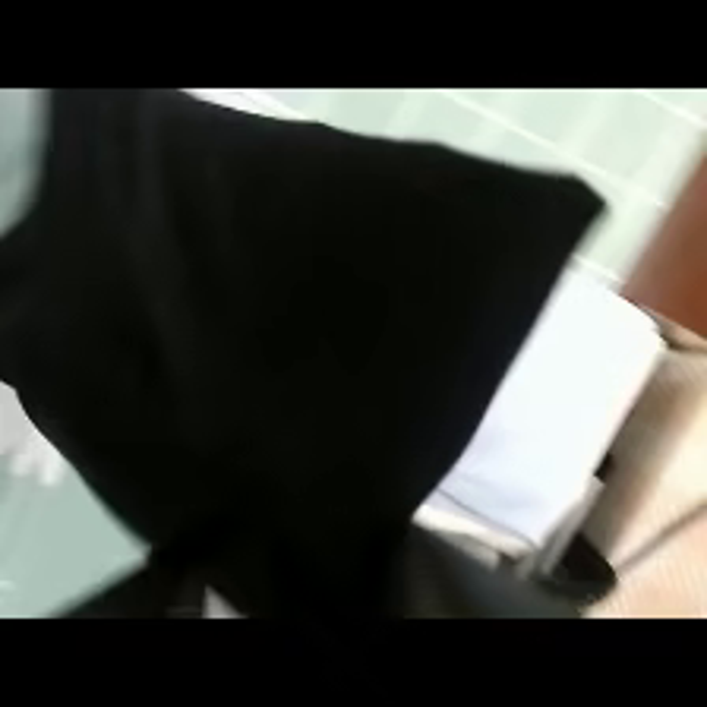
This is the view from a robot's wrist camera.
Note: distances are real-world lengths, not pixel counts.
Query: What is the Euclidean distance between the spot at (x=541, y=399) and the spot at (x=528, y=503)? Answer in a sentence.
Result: The spot at (x=541, y=399) and the spot at (x=528, y=503) are 74 millimetres apart.
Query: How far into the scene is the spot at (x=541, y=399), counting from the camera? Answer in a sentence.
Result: The distance between the lens and the spot at (x=541, y=399) is 490 millimetres.
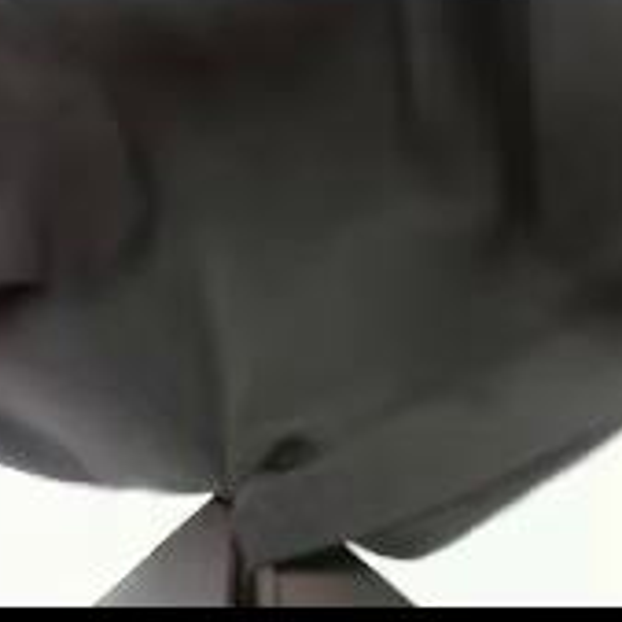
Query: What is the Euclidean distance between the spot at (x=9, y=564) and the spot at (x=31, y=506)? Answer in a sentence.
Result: The spot at (x=9, y=564) and the spot at (x=31, y=506) are 44 millimetres apart.
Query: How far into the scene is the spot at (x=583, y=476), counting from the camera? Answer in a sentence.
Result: The distance between the lens and the spot at (x=583, y=476) is 333 millimetres.
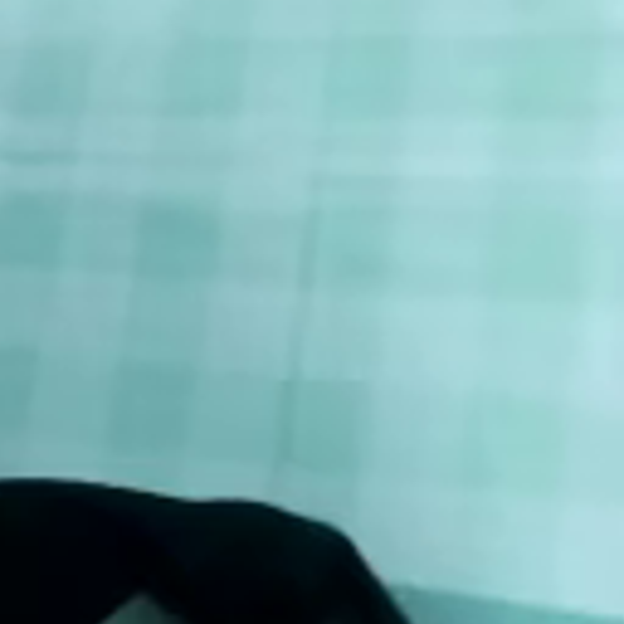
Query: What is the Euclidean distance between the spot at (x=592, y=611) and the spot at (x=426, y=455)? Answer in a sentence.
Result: The spot at (x=592, y=611) and the spot at (x=426, y=455) are 85 millimetres apart.
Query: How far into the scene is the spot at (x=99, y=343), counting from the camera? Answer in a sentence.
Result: The distance between the lens and the spot at (x=99, y=343) is 506 millimetres.
